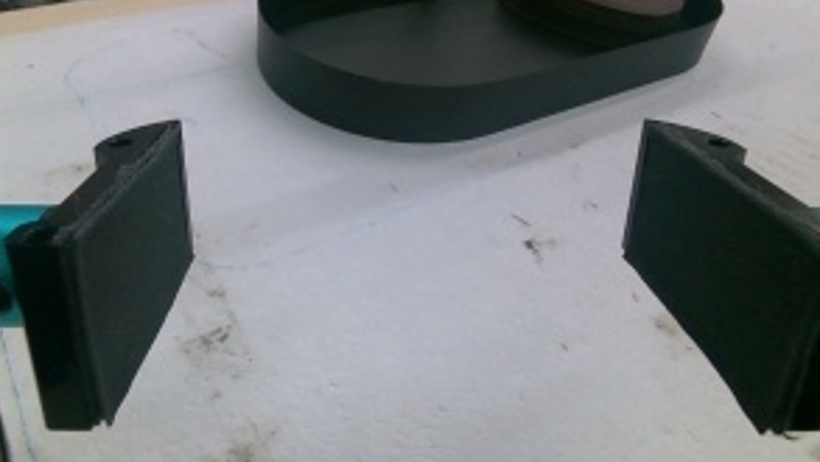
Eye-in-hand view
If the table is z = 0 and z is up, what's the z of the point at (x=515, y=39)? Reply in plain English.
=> The point at (x=515, y=39) is 0.0 cm above the table.
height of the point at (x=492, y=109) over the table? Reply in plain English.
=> Relative to the table, the height of the point at (x=492, y=109) is 1.5 cm.
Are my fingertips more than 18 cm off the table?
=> Nope.
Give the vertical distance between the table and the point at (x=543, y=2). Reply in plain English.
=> The point at (x=543, y=2) is 1.9 cm above the table.
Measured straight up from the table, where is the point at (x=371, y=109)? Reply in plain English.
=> Relative to the table, the height of the point at (x=371, y=109) is 1.6 cm.
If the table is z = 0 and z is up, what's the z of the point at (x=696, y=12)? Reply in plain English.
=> Relative to the table, the height of the point at (x=696, y=12) is 1.7 cm.
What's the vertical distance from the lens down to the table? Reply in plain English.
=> The lens's height over the table is 16.0 cm.
